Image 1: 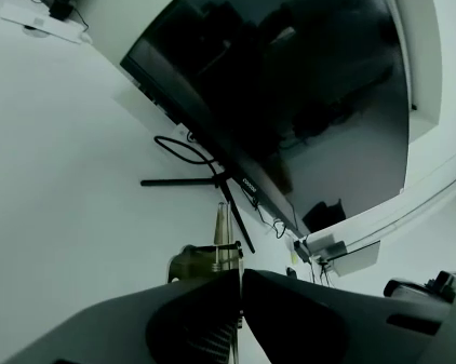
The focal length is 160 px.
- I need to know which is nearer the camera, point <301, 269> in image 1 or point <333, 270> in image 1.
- point <301, 269> in image 1
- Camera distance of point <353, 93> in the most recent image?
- 0.195 m
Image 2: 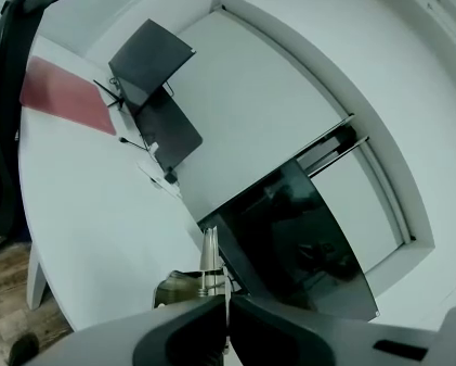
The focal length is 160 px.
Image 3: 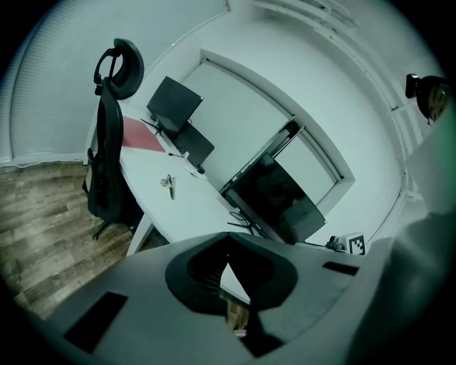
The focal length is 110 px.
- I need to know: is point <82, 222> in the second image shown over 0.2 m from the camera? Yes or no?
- yes
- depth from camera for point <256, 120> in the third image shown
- 0.933 m
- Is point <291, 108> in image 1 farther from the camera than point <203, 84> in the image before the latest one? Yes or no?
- no
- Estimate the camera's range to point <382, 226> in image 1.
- 1.103 m
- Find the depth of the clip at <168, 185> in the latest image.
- 0.498 m
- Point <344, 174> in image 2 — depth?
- 0.822 m
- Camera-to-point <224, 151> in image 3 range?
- 1.026 m
